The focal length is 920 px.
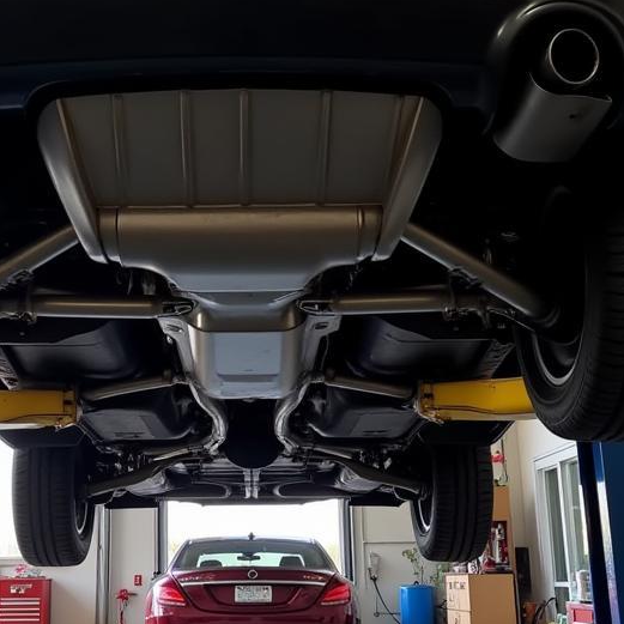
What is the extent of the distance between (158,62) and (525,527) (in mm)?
8965

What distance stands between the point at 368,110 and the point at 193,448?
7.14ft

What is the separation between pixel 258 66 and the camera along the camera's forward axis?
1.09 metres

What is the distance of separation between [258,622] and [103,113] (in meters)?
5.64

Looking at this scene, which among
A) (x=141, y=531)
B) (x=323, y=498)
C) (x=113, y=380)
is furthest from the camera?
(x=141, y=531)

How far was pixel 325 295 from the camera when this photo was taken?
171cm

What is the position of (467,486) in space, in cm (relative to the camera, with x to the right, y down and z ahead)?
(59, 67, 356)

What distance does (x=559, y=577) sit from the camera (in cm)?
852

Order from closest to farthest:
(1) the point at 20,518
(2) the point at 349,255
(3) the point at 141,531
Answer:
1. (2) the point at 349,255
2. (1) the point at 20,518
3. (3) the point at 141,531

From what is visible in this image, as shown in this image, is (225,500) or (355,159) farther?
(225,500)

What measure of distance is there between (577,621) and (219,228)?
504cm

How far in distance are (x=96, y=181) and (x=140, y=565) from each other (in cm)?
931

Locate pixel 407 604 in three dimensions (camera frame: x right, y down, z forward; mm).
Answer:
(975, 3012, 9508)

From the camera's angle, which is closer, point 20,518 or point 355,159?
point 355,159

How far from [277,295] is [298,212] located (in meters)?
0.31

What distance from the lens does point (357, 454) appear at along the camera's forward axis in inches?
134

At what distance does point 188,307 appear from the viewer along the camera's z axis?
66.2 inches

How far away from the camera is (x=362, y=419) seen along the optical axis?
2880 millimetres

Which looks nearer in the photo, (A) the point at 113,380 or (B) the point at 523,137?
(B) the point at 523,137

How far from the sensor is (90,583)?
31.8 ft

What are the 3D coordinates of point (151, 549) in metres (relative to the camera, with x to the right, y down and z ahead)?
(-1.77, 2.61, 9.94)

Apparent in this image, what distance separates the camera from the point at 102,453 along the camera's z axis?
3620 millimetres

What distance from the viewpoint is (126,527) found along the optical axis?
10012 mm
